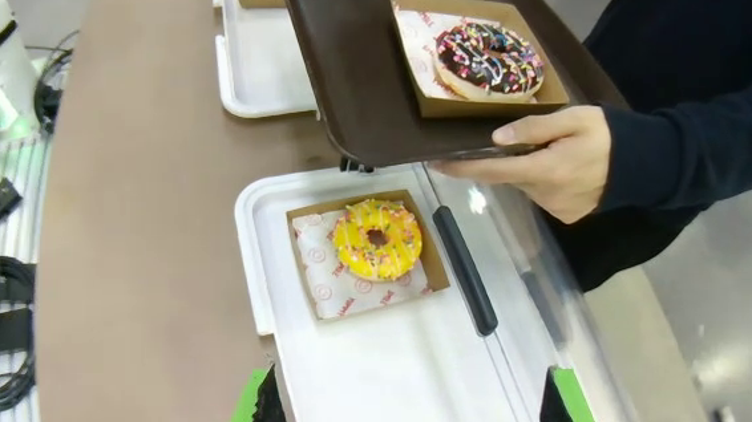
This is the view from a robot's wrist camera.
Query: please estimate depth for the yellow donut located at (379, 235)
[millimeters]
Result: 508 mm
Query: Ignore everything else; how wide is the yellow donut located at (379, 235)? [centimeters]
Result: 9.4 cm
